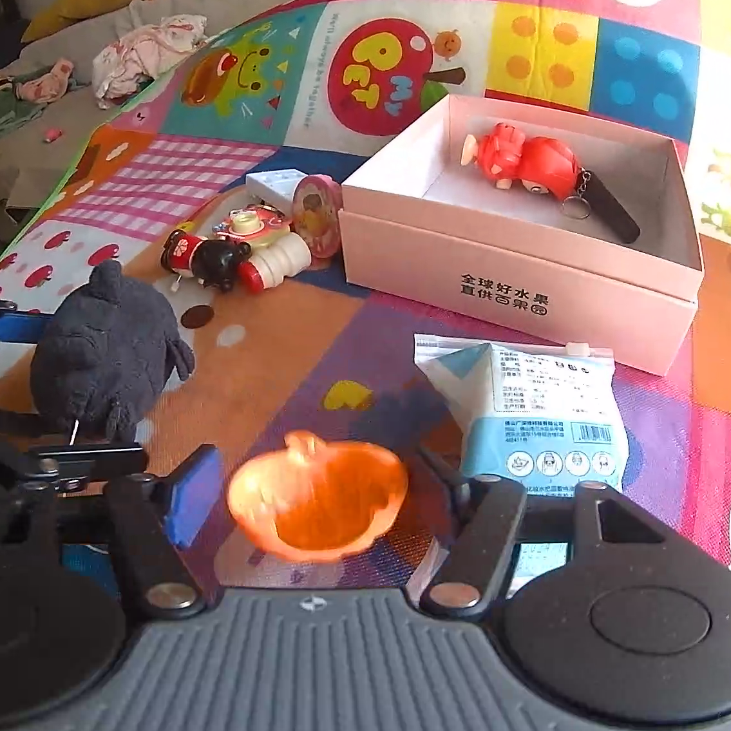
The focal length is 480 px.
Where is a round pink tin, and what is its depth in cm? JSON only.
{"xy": [317, 216], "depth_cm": 31.0}
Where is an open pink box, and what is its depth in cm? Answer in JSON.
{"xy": [500, 286], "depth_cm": 23.5}
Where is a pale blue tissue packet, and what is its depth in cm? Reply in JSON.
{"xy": [532, 415], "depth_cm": 15.9}
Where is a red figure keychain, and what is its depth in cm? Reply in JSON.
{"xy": [526, 161], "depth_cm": 32.4}
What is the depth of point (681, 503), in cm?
15.9
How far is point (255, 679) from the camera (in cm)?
4.3
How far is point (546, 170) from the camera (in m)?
0.317
